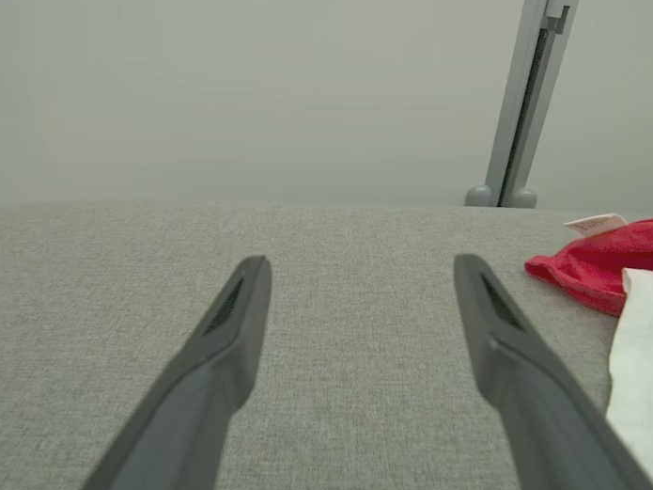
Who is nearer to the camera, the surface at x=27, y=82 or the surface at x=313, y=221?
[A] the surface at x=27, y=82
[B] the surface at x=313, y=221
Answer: B
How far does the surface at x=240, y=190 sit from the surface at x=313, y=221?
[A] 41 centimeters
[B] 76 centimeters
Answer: A
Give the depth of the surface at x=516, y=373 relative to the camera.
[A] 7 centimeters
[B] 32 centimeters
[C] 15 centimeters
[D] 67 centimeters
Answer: A
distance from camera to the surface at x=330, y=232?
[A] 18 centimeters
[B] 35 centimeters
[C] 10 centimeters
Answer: B
